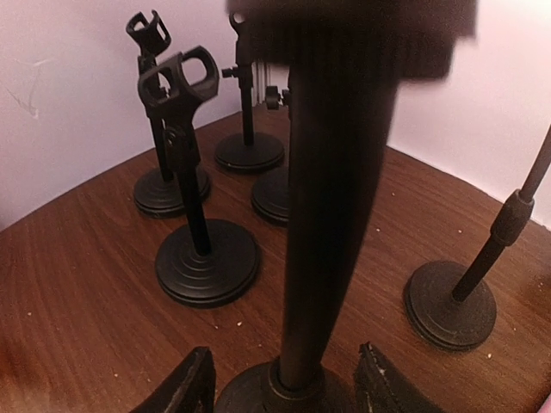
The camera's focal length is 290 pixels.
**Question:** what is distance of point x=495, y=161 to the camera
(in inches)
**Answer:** 16.0

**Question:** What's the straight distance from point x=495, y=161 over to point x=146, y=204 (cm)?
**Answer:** 55.4

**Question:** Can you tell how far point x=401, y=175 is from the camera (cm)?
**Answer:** 44.3

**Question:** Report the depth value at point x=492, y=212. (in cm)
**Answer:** 37.4

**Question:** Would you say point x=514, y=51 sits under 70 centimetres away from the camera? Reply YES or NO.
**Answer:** YES

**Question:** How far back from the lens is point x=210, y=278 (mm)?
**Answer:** 270

